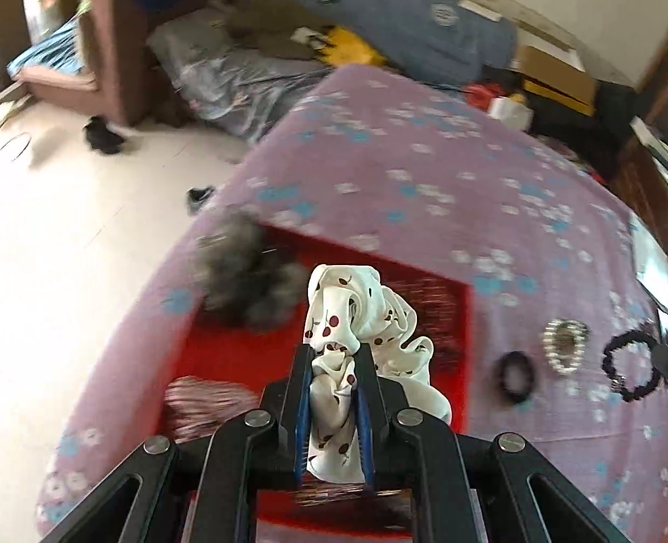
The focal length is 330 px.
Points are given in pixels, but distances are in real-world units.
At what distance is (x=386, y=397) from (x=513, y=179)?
51.9 centimetres

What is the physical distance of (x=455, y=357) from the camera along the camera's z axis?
0.27 metres

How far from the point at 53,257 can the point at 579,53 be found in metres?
2.65

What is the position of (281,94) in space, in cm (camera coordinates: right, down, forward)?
(-19.6, -66.5, 110.3)

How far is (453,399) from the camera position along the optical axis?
0.853 feet

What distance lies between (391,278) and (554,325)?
229mm

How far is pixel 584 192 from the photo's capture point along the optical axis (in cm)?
52.3

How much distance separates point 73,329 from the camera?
2.927 ft

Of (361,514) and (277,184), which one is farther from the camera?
(277,184)

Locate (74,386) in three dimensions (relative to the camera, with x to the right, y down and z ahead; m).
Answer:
(-0.867, 0.387, 0.799)

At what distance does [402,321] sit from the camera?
14.2cm

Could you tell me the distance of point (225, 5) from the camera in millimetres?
1278

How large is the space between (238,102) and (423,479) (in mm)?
1371

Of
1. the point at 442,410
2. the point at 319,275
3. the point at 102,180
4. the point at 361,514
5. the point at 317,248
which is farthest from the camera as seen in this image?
the point at 102,180

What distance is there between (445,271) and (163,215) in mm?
1191

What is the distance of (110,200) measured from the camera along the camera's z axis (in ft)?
3.90

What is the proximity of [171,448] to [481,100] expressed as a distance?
1.37 meters

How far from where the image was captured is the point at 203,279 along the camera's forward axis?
0.23 metres

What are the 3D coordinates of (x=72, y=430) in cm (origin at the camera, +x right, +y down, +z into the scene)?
(-22.0, 13.4, 18.9)

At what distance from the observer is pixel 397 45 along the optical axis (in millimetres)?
1237

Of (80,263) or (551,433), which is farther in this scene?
(80,263)

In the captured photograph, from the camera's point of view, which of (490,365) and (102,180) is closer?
(490,365)

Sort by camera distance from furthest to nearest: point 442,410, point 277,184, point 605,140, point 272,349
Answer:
point 605,140 > point 277,184 > point 272,349 > point 442,410
